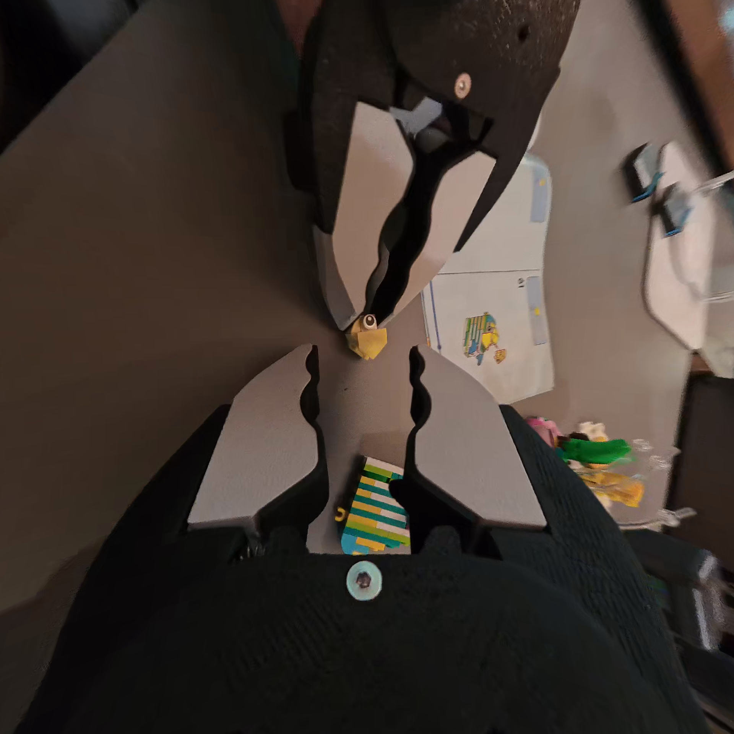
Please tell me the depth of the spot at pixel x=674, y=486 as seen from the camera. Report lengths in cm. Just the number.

42.4

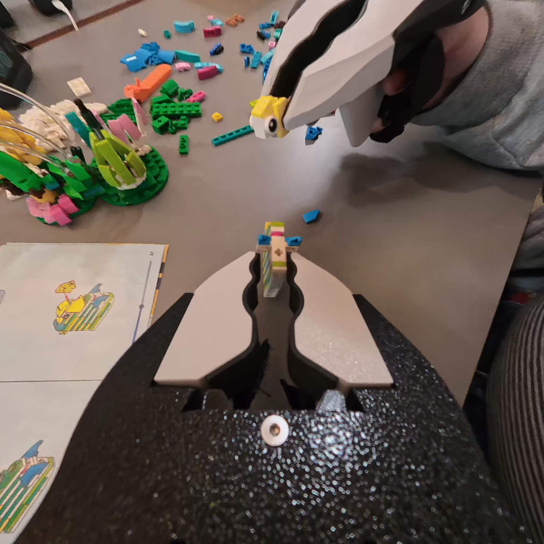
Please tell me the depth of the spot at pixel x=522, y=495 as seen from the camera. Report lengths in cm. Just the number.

12.4

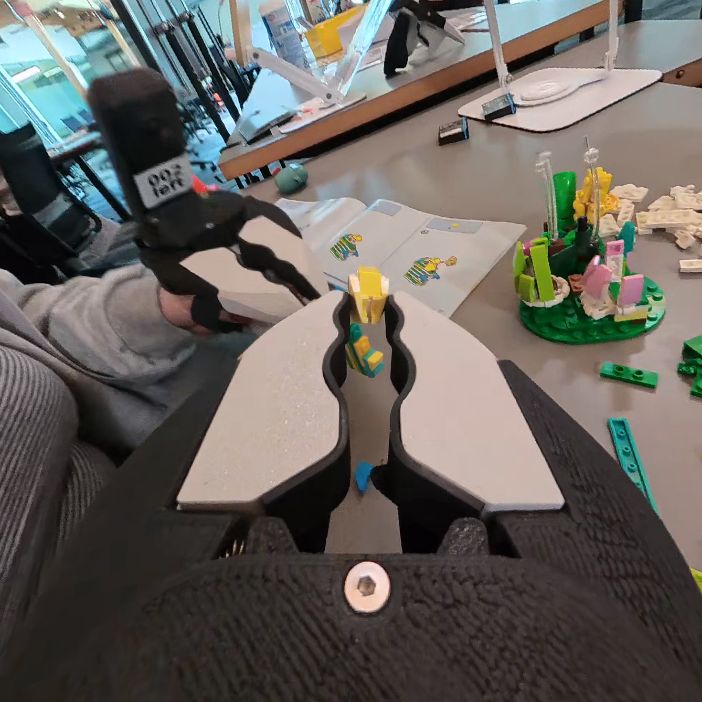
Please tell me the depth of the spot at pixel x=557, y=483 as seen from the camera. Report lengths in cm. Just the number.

6.7

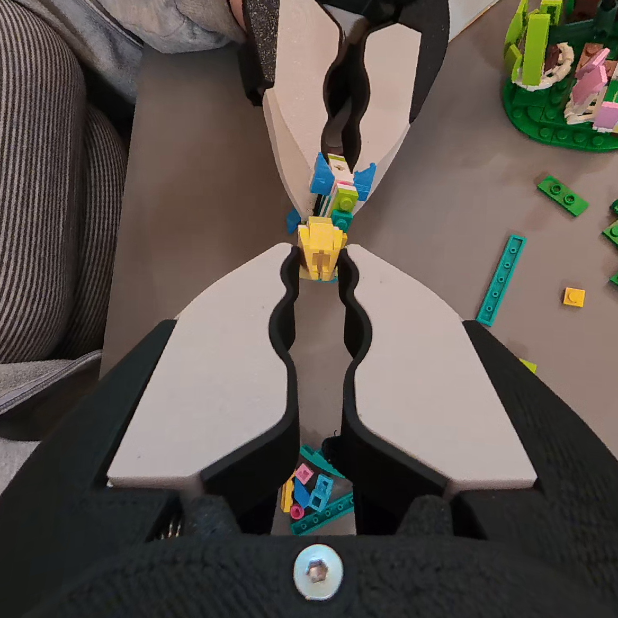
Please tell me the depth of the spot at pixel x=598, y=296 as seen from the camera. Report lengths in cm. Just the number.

19.6

